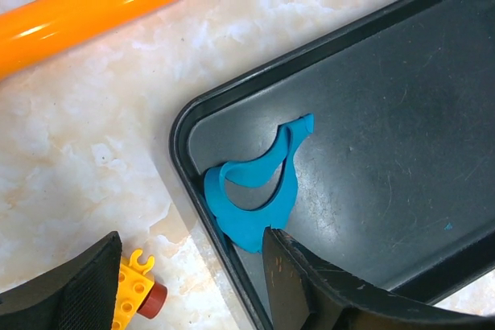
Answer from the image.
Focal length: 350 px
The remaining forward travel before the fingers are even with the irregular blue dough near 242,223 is 8.2cm.
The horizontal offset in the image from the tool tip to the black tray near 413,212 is 19.3cm right.
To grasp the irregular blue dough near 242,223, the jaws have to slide right.
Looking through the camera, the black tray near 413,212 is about 30.9cm away.
